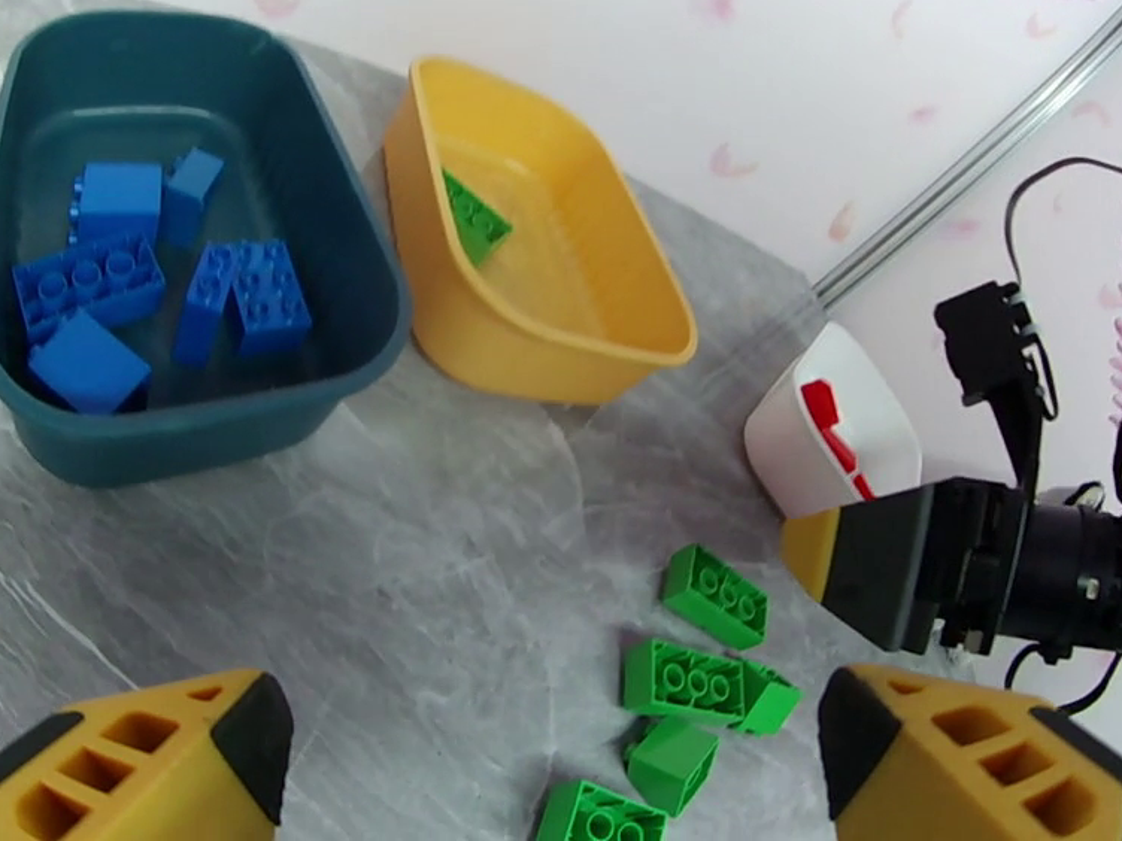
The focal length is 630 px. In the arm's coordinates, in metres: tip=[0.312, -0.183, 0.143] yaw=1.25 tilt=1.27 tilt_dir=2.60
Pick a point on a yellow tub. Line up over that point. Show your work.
Yellow tub: at (573, 310)
Spot straight below the gripper: (325, 761)
Error right in the image ~ 0.104 m
Error up in the image ~ 0.283 m
Image right, in the arm's axes = (cos(yaw), sin(yaw)) = (cos(1.25), sin(1.25)) = (0.315, 0.949)
Image up, in the arm's axes = (-sin(yaw), cos(yaw)) = (-0.949, 0.315)
Move = error right * image right + error up * image up = 0.104 * (0.315, 0.949) + 0.283 * (-0.949, 0.315) = (-0.236, 0.188) m
Target = tip + move = (0.312, -0.183) + (-0.236, 0.188) = (0.076, 0.005) m
Length of the move = sqrt((-0.236)**2 + 0.188**2) = 0.302 m
Lined up already (within 0.02 m)? 0.302 >= 0.02, so no
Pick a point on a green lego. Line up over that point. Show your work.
Green lego: at (706, 591)
Spot straight below the gripper: (325, 761)
Error right in the image ~ 0.175 m
Error up in the image ~ 0.105 m
Image right, in the arm's axes = (cos(yaw), sin(yaw)) = (cos(1.25), sin(1.25)) = (0.315, 0.949)
Image up, in the arm's axes = (-sin(yaw), cos(yaw)) = (-0.949, 0.315)
Move = error right * image right + error up * image up = 0.175 * (0.315, 0.949) + 0.105 * (-0.949, 0.315) = (-0.045, 0.199) m
Target = tip + move = (0.312, -0.183) + (-0.045, 0.199) = (0.267, 0.016) m
Length of the move = sqrt((-0.045)**2 + 0.199**2) = 0.204 m
Lined up already (within 0.02 m)? 0.204 >= 0.02, so no
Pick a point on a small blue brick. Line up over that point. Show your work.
Small blue brick: at (81, 364)
Spot straight below the gripper: (325, 761)
Error right in the image ~ -0.121 m
Error up in the image ~ 0.091 m
Image right, in the arm's axes = (cos(yaw), sin(yaw)) = (cos(1.25), sin(1.25)) = (0.315, 0.949)
Image up, in the arm's axes = (-sin(yaw), cos(yaw)) = (-0.949, 0.315)
Move = error right * image right + error up * image up = -0.121 * (0.315, 0.949) + 0.091 * (-0.949, 0.315) = (-0.124, -0.086) m
Target = tip + move = (0.312, -0.183) + (-0.124, -0.086) = (0.188, -0.269) m
Length of the move = sqrt((-0.124)**2 + (-0.086)**2) = 0.151 m
Lined up already (within 0.02 m)? 0.151 >= 0.02, so no
